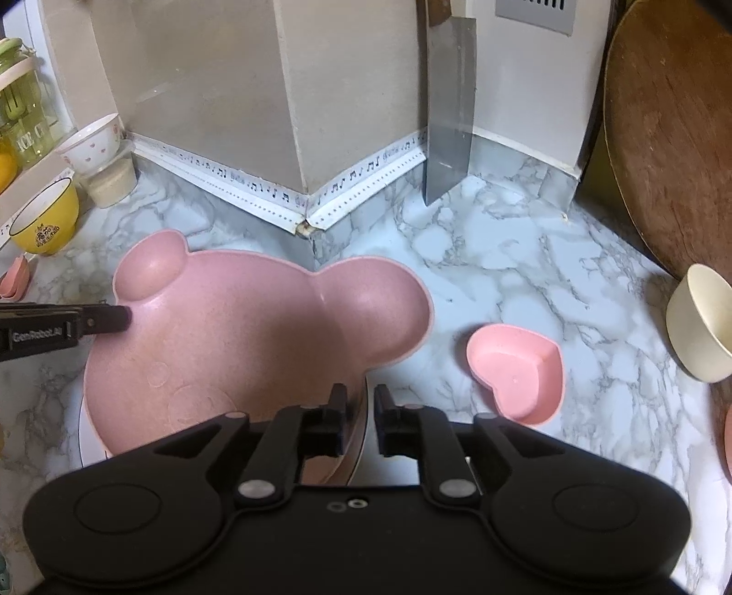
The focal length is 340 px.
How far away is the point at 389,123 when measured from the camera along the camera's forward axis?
0.834 feet

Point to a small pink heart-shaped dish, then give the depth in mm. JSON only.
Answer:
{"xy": [517, 371], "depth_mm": 217}

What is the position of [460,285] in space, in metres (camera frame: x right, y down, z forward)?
(0.084, -0.021, 0.272)

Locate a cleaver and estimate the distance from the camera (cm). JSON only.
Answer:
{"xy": [449, 124], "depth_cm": 28.7}

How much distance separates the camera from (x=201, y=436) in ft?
0.253

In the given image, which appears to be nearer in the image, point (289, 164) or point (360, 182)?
point (289, 164)

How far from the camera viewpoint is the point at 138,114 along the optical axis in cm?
34.1

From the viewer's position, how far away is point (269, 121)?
0.641 feet

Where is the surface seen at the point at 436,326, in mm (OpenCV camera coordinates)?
(58, 11, 249)

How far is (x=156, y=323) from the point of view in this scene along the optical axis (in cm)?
20.2

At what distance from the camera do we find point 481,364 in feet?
0.718

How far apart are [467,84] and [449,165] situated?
92 millimetres

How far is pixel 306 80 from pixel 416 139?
0.506 ft

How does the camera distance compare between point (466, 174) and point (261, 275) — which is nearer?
point (261, 275)

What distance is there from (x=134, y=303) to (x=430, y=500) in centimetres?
22.2

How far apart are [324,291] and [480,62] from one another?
30.6cm

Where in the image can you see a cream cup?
(700,321)

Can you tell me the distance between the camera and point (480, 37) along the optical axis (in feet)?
0.821

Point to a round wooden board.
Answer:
(673, 137)

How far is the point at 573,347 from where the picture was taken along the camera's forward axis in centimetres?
22.9

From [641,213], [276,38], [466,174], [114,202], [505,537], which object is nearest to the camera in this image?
[505,537]
